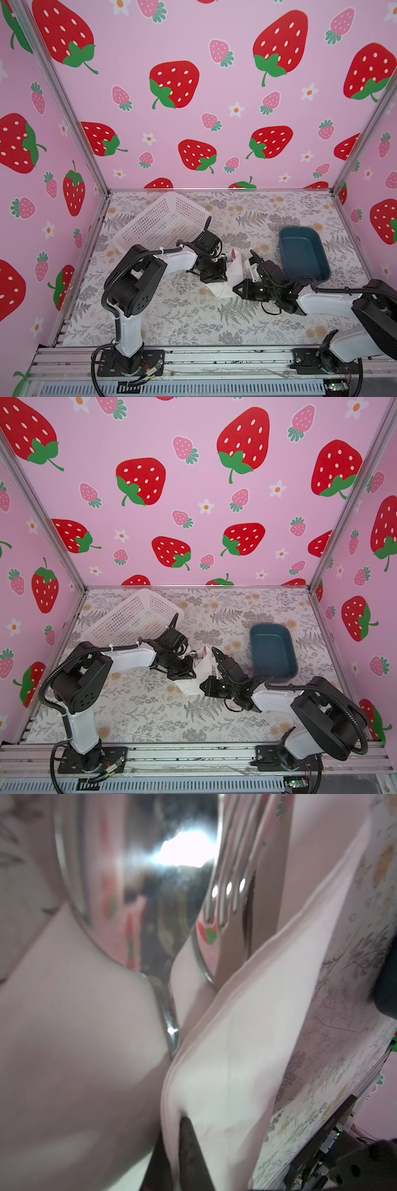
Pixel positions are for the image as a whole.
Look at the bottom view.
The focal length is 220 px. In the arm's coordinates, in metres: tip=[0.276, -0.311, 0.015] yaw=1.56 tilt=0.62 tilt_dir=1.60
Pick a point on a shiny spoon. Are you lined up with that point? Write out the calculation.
Shiny spoon: at (145, 880)
Where the gripper would land if lowered straight down: (169, 1121)
Gap right in the image ≈ -0.009 m
Gap up in the image ≈ 0.088 m
Image right, in the arm's axes = (cos(yaw), sin(yaw)) = (cos(1.56), sin(1.56)) = (0.011, 1.000)
Image up, in the arm's axes = (-sin(yaw), cos(yaw)) = (-1.000, 0.011)
Move = gap right × image right + gap up × image up = -0.009 × (0.011, 1.000) + 0.088 × (-1.000, 0.011) = (-0.088, -0.008) m
New position = tip + move = (0.276, -0.311) + (-0.088, -0.008) = (0.188, -0.319) m
Length of the move = √((-0.088)² + (-0.008)²) = 0.088 m
Lined up (within 0.02 m)? 0.088 ≥ 0.02, so no
